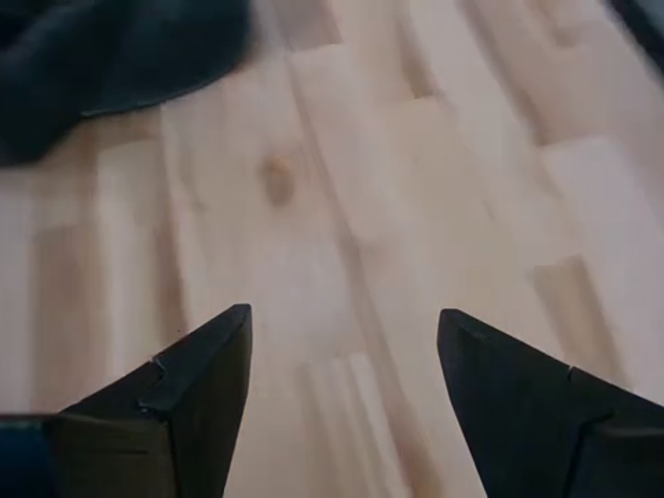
Kindly provide the distance between the spot at <285, 441> and the spot at <390, 67>.
A. 12.6 centimetres
B. 24.2 centimetres
Answer: B
As seen in the photo, which lies farther from the camera: the spot at <533, 69> or the spot at <285, 441>?
A. the spot at <533, 69>
B. the spot at <285, 441>
Answer: A
I wonder if the spot at <433, 208> is further away from the camera than the spot at <390, 67>.
A. Yes
B. No
Answer: B
Check whether the distance from the camera to the spot at <17, 119> exceeds 20 centimetres.
A. Yes
B. No
Answer: A
Please report the distance between the lens and the spot at <206, 379>.
A. 3.9 centimetres
B. 7.1 centimetres
Answer: B
Give me the range from the camera to the spot at <125, 316>.
A. 36.2 centimetres
B. 54.3 centimetres
C. 24.1 centimetres
D. 81.6 centimetres
Answer: C
